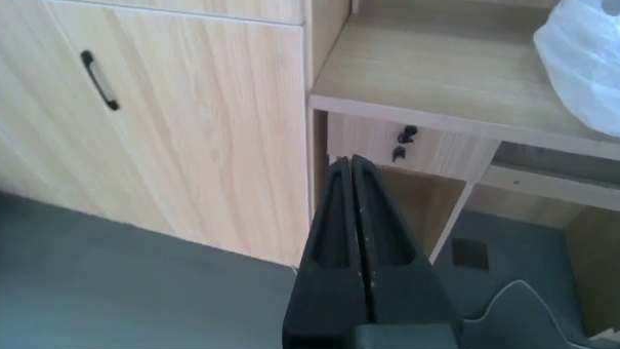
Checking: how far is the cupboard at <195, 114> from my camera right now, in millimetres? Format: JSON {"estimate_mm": 630}
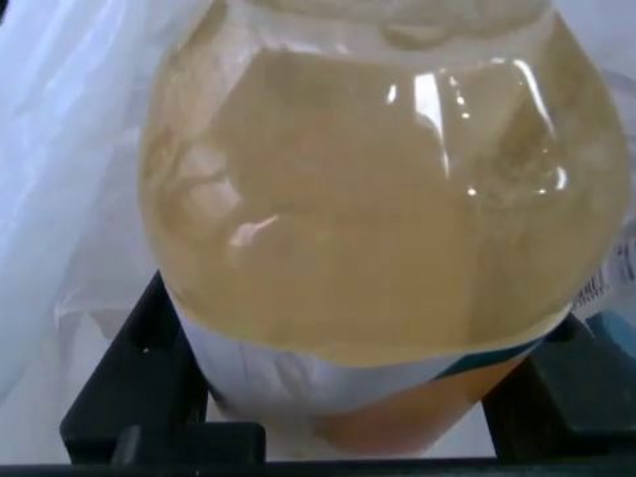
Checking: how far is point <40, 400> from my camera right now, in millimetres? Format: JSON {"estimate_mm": 180}
